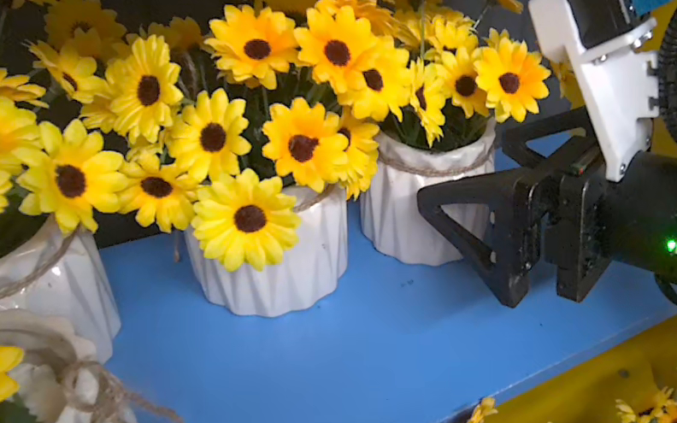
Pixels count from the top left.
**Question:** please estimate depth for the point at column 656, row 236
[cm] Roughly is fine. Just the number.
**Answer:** 24

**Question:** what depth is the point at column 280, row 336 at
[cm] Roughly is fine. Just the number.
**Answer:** 34

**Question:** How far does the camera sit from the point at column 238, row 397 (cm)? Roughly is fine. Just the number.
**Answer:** 31

